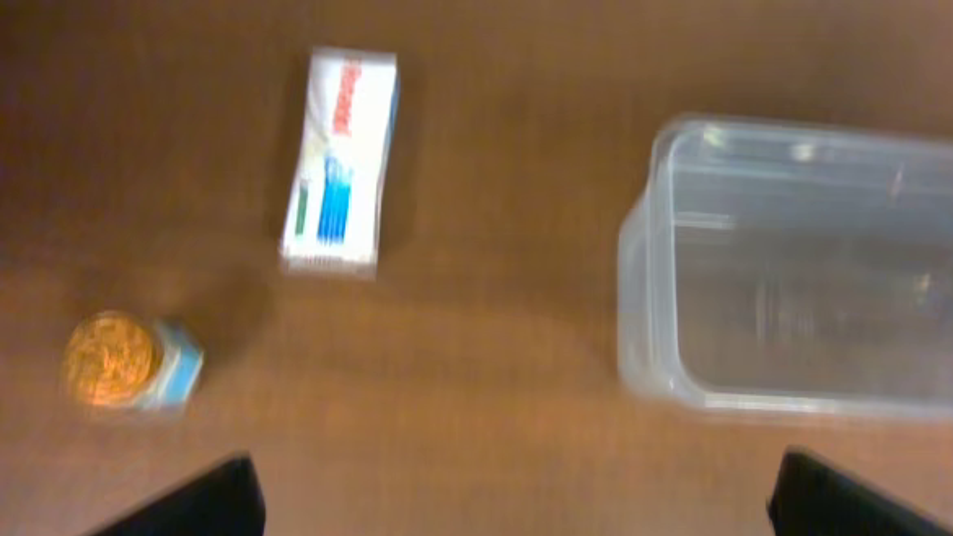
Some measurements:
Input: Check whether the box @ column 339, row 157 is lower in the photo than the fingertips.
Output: No.
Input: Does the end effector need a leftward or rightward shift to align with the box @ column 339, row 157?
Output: Left.
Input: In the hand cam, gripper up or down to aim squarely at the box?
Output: Up.
